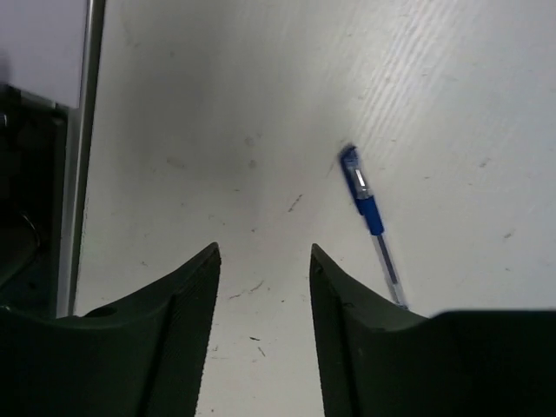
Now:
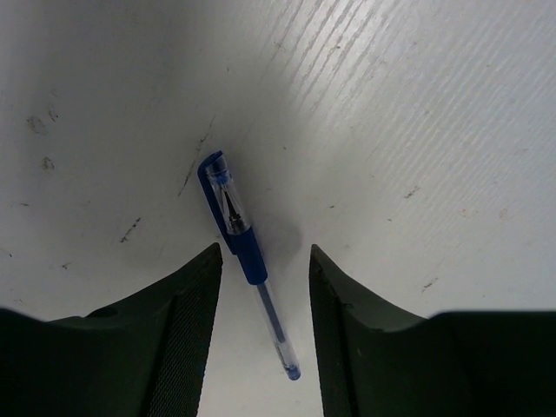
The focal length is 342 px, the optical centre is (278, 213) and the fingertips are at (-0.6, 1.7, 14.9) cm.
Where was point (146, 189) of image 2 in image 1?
[307, 175]
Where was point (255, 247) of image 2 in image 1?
[375, 209]
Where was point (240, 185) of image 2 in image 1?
[366, 166]
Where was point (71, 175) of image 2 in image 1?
[264, 169]
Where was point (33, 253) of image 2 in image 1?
[237, 222]
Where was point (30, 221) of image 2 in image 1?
[238, 200]
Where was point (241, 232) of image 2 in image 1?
[367, 197]
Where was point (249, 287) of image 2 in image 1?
[372, 237]
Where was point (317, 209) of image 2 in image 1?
[416, 180]
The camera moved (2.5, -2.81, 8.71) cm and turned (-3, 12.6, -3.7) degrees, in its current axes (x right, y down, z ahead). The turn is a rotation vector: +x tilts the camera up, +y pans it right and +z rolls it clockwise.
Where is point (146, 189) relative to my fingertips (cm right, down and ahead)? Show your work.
Same point in image 1: (307, 175)
Lens distortion: small
Corrected for the turn = (307, 175) rotated by (3, -12.6, 3.7) degrees = (234, 156)
Parallax in x = 234 − 146 = 88 px
Pixels from centre = 234 − 278 = -44 px
Depth = (focal length × move right − pixels from centre × move ahead) ÷ parallax = (342 × 2.5 − (-44) × 8.71) ÷ 88 = (855 − (-383.24)) ÷ 88 = 1238.24 ÷ 88 = 14.1 cm
Right of the camera = (x − centre x) × depth ÷ focal length = (146 − 278) × 14.1 ÷ 342 = -5.4 cm
Down from the camera = (y − centre y) × depth ÷ focal length = (189 − 213) × 14.1 ÷ 342 = -1.0 cm
From the fingertips = (right, down, depth) − fingertips = (-5.4, -1.0, 14.1) − (-0.6, 1.7, 14.9) = (-4.8, -2.7, -0.8) cm
Would the fingertips close on that exact spot? no
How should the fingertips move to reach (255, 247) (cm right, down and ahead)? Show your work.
Same point in image 1: (375, 209)
Lens distortion: small
Corrected for the turn = (375, 209) rotated by (3, -12.6, 3.7) degrees = (298, 195)
Parallax in y = 195 − 247 = -52 px
Pixels from centre = 195 − 213 = -18 px
Depth = (focal length × move down − pixels from centre × move ahead) ÷ parallax = (342 × (-2.81) − (-18) × 8.71) ÷ (-52) = (-961.02 − (-156.78)) ÷ (-52) = -804.24 ÷ (-52) = 15.5 cm
Right of the camera = (x − centre x) × depth ÷ focal length = (255 − 278) × 15.5 ÷ 342 = -1.0 cm
Down from the camera = (y − centre y) × depth ÷ focal length = (247 − 213) × 15.5 ÷ 342 = 1.5 cm
From the fingertips = (right, down, depth) − fingertips = (-1.0, 1.5, 15.5) − (-0.6, 1.7, 14.9) = (-0.4, -0.2, 0.6) cm
Would the fingertips close on that exact spot? yes
